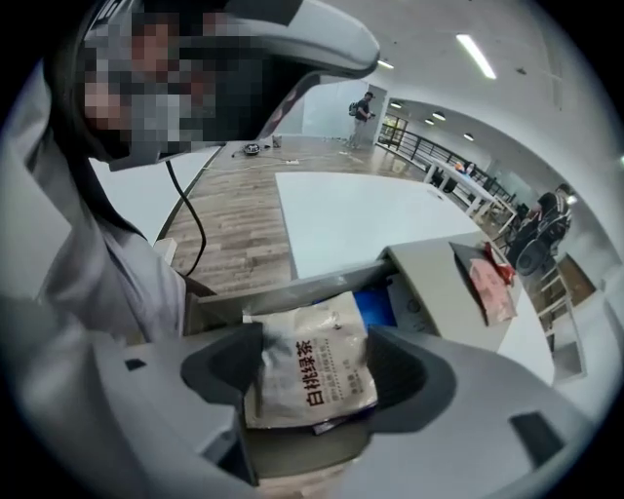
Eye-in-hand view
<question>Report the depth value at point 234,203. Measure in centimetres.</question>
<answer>roughly 144 cm</answer>
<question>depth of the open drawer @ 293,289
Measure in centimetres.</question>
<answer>roughly 10 cm</answer>
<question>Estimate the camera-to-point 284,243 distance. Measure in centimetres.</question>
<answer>roughly 117 cm</answer>
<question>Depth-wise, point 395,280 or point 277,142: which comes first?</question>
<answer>point 395,280</answer>
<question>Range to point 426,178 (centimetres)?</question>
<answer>roughly 154 cm</answer>
